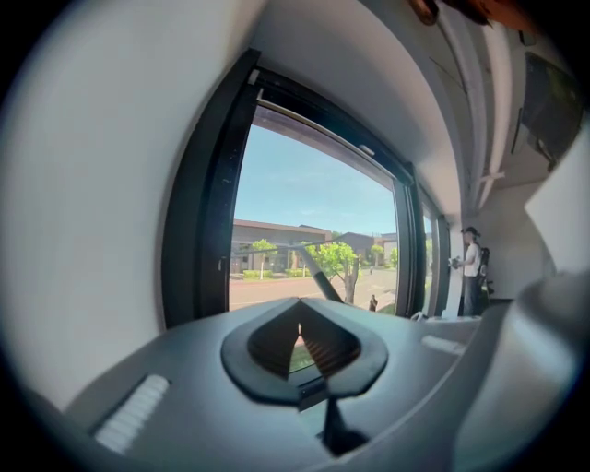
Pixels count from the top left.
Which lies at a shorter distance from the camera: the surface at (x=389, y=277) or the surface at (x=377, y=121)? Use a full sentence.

In the comparison between the surface at (x=389, y=277) and the surface at (x=377, y=121), the closer to the camera is the surface at (x=377, y=121).

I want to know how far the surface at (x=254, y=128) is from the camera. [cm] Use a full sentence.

The estimated depth of the surface at (x=254, y=128) from the camera is 34.1 cm.

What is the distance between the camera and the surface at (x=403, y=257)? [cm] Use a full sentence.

The depth at the surface at (x=403, y=257) is 57.2 cm.

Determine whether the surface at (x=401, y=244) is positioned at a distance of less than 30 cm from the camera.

no

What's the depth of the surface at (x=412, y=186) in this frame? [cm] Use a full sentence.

The z-distance from the camera to the surface at (x=412, y=186) is 56.6 cm.

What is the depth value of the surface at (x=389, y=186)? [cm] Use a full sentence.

The surface at (x=389, y=186) appears at a camera distance of 64.1 cm.

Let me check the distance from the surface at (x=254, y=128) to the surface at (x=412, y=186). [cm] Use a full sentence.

The Euclidean distance from the surface at (x=254, y=128) to the surface at (x=412, y=186) measures 75.3 cm.

